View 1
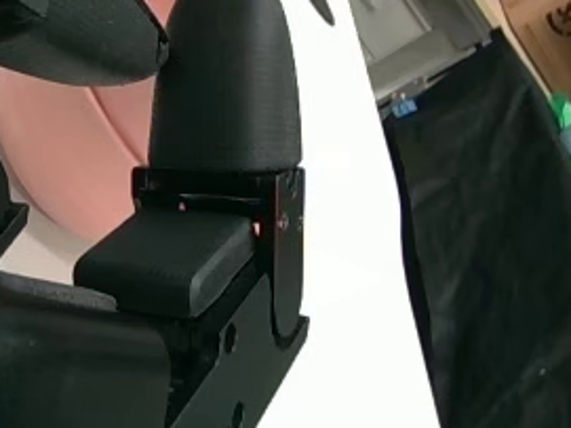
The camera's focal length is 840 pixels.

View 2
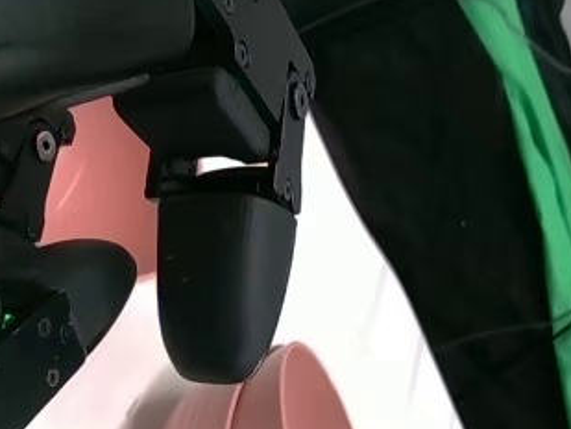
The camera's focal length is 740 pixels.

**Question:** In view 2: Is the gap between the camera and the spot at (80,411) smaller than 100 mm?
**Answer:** no

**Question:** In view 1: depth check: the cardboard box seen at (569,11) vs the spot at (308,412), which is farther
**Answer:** the cardboard box seen at (569,11)

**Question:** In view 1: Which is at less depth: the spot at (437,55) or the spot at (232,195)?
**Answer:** the spot at (232,195)

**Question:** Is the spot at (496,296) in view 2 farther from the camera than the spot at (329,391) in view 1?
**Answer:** yes

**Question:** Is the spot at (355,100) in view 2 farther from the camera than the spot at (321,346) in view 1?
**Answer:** yes

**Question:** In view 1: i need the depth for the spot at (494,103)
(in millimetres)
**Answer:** ~1099 mm

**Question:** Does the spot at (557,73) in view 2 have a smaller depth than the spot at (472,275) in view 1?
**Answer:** no

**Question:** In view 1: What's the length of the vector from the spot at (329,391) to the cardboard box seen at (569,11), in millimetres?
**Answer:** ~1761 mm

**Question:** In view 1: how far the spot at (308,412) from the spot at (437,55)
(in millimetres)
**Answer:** ~1794 mm

